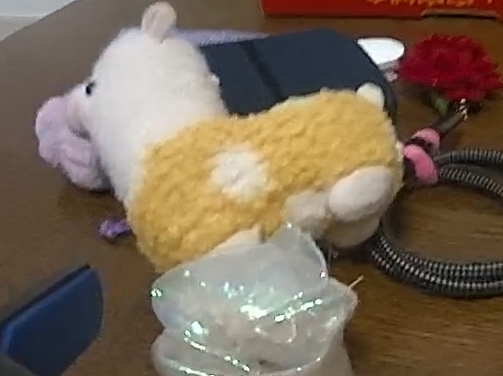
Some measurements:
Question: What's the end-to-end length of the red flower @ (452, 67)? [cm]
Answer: roughly 5.5 centimetres

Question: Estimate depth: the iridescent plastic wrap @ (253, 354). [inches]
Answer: roughly 6.3 inches

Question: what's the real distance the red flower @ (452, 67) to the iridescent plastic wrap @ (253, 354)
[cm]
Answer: roughly 23.2 centimetres

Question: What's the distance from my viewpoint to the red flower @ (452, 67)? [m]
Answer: roughly 0.356 metres

